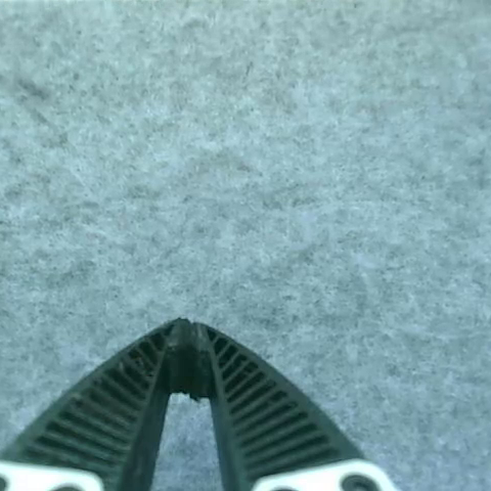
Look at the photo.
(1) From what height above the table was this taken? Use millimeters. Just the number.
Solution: 155
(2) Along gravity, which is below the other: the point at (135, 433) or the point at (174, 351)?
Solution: point at (174, 351)
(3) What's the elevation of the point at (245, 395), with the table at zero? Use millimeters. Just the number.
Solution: 55
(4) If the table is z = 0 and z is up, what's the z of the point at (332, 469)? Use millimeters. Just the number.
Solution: 70
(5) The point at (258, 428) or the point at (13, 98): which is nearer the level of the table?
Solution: point at (13, 98)
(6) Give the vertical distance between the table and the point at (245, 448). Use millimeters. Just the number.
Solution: 64
